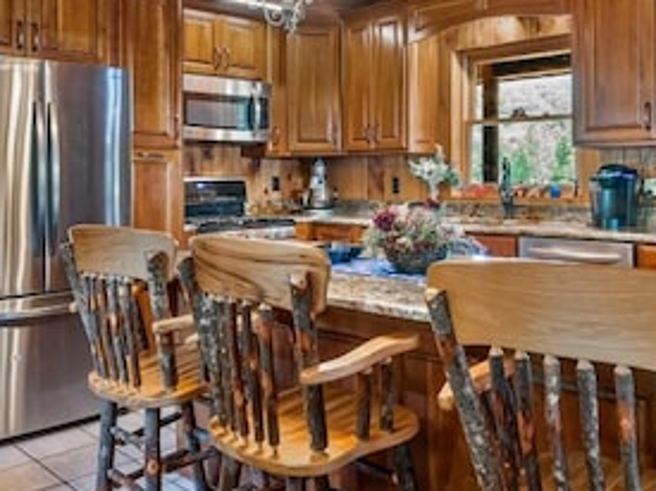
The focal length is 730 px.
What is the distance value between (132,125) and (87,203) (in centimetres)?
52

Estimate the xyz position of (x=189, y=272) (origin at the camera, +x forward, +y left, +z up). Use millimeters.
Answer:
(1833, 334, -61)

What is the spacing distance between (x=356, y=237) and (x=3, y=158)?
7.37ft

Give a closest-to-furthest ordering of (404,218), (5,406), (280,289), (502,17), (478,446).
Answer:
1. (478,446)
2. (280,289)
3. (404,218)
4. (5,406)
5. (502,17)

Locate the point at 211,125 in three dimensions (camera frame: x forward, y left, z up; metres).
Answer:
(4.86, 0.77, 0.81)

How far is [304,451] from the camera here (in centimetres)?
173

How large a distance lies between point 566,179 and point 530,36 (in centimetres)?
95

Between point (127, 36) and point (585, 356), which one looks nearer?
point (585, 356)

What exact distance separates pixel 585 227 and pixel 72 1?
2981 millimetres

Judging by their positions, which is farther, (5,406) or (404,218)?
(5,406)

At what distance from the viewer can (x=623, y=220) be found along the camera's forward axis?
12.9 ft

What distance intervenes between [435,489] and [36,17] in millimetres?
2925

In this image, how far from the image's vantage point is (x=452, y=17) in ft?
15.1

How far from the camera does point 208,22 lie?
486 cm

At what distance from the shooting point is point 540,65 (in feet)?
15.2

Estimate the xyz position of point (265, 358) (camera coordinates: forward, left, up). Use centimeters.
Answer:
(172, 14, -25)

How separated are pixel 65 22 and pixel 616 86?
2893mm

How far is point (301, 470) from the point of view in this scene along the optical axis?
1681 mm

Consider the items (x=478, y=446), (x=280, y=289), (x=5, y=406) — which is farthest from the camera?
(x=5, y=406)

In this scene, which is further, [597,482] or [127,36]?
[127,36]

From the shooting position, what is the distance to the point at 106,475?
8.36 feet

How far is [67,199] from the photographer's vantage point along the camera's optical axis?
11.9ft

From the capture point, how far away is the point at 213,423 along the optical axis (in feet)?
6.26
